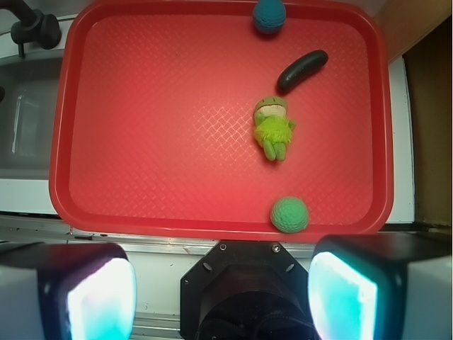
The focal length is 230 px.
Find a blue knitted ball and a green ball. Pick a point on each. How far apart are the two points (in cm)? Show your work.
Blue knitted ball: at (270, 15), depth ≈ 27.2 cm
Green ball: at (289, 213), depth ≈ 24.8 cm
Gap in the image plane ≈ 23.5 cm
Depth gap = 27.2 − 24.8 = 2.4 cm
Total distance = √(gap in the image plane² + depth gap²) = √(23.5² + 2.4²) = 23.6 cm
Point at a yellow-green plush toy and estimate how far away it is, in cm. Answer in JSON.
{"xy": [272, 132], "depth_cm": 25.3}
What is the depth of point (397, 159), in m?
0.287
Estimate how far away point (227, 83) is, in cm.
29.3
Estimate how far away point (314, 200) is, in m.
0.279
